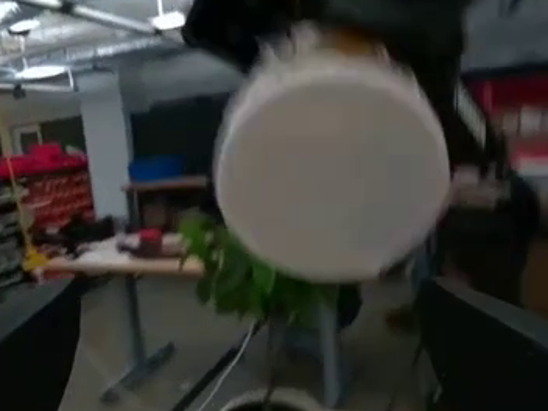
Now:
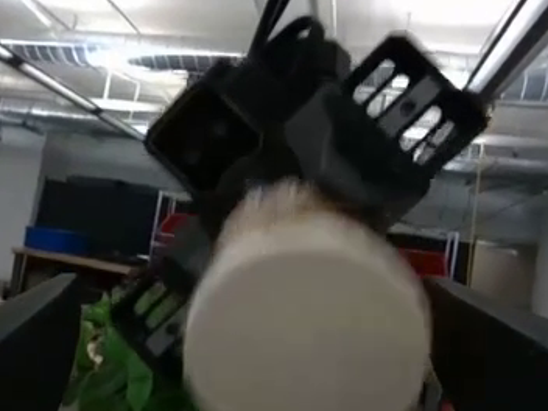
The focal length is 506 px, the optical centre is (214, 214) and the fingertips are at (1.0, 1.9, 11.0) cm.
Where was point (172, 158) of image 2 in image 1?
[216, 42]
